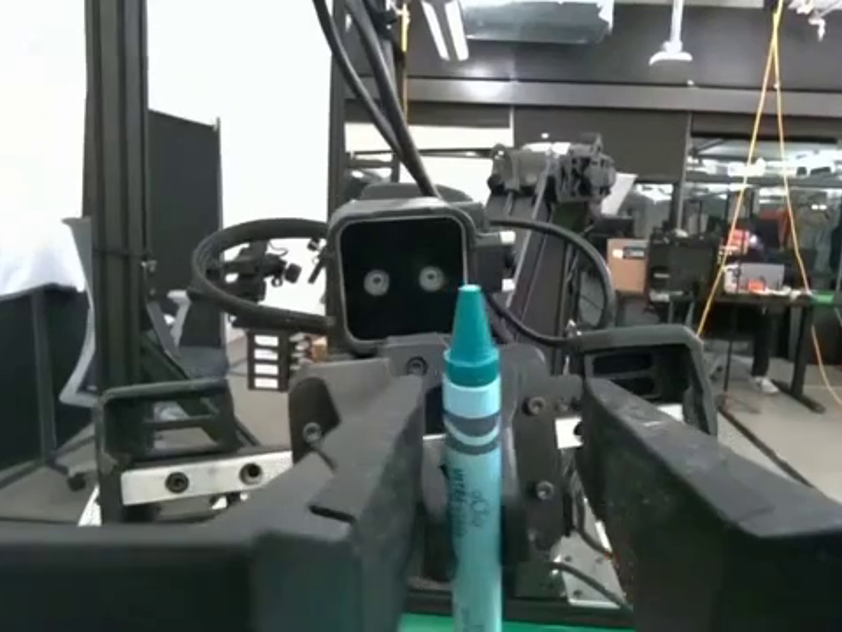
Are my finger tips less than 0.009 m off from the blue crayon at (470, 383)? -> nope
